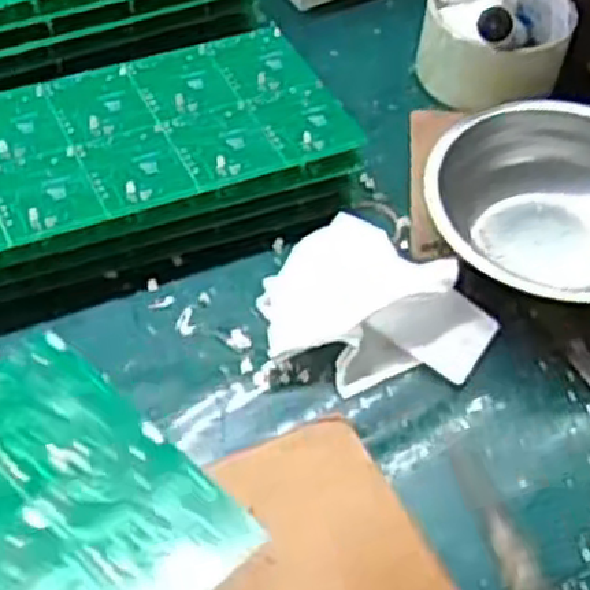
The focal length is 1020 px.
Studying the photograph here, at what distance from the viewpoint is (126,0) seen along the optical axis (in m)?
0.54

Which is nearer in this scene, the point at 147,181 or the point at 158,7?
the point at 147,181

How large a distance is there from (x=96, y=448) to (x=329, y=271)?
19.8 cm

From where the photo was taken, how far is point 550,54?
0.59m

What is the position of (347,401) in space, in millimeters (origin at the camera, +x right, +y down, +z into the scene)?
(23, 48, 458)

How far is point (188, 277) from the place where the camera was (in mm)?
496

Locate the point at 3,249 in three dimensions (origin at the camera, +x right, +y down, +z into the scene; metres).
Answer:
(-0.130, -0.020, 0.445)

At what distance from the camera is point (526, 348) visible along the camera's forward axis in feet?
1.60

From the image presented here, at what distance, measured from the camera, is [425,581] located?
380mm

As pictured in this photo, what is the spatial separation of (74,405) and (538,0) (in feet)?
1.39

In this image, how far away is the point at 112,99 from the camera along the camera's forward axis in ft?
1.70

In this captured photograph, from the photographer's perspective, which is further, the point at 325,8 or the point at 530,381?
the point at 325,8

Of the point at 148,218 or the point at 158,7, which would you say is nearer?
the point at 148,218

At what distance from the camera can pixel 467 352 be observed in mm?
478

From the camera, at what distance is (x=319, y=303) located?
1.557 feet

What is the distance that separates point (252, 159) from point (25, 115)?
118mm

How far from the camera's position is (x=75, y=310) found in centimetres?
47.8

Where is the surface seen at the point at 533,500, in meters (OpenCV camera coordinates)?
(0.099, 0.085, 0.431)

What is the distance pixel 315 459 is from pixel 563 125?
0.746 feet

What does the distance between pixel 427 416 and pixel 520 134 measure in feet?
0.52

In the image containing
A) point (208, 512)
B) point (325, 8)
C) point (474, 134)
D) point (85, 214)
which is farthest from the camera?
point (325, 8)

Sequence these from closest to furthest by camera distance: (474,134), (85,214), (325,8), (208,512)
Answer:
(208,512), (85,214), (474,134), (325,8)

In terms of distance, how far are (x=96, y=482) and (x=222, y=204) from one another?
216 mm
